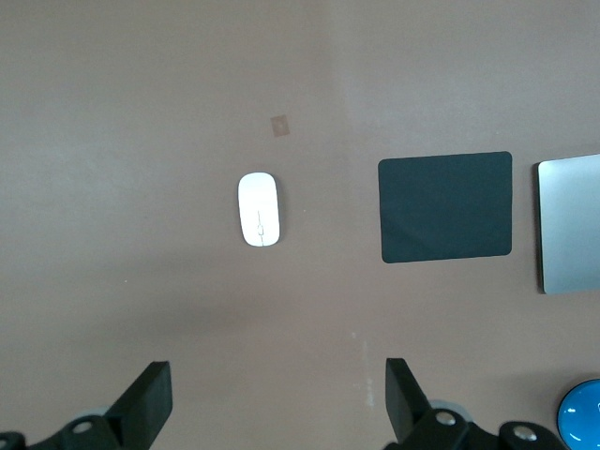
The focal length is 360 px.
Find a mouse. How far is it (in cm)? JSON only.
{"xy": [257, 189], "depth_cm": 55.7}
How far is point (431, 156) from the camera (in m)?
0.557
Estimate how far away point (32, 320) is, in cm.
58.8
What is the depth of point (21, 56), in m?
0.536
